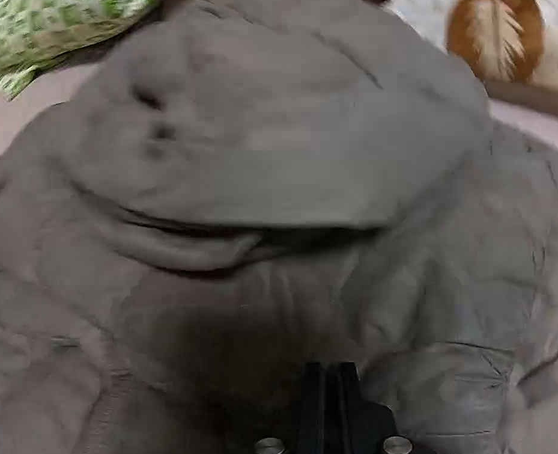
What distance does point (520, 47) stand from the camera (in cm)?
29.6

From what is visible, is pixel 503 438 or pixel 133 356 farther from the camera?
pixel 133 356

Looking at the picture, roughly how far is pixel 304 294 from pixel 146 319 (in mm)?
66

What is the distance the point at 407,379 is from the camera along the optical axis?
100 millimetres

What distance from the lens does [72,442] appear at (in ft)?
0.398

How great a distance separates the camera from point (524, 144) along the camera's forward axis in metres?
0.226

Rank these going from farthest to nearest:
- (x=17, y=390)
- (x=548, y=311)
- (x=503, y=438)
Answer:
(x=17, y=390) → (x=548, y=311) → (x=503, y=438)

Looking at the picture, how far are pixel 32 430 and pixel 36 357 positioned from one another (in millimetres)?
39

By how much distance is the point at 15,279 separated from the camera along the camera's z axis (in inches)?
6.53

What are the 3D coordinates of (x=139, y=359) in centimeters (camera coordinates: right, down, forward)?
(-5.8, 5.2, 13.6)

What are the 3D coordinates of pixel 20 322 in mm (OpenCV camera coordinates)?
(-138, 44, 155)

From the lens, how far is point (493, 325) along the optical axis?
0.106 metres

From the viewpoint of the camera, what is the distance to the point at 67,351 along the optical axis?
0.150 meters

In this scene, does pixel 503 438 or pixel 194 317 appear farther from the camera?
pixel 194 317

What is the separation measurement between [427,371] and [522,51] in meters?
0.370

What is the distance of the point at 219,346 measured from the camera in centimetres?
13.2

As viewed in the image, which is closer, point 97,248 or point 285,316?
point 285,316

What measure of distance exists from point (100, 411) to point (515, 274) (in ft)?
0.588

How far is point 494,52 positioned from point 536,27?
60 millimetres

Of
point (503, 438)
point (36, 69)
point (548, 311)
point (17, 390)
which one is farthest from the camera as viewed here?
point (36, 69)

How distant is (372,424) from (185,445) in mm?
79

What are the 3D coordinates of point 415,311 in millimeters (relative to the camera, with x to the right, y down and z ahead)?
(47, 29, 118)

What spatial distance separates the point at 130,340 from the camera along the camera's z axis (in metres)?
0.140
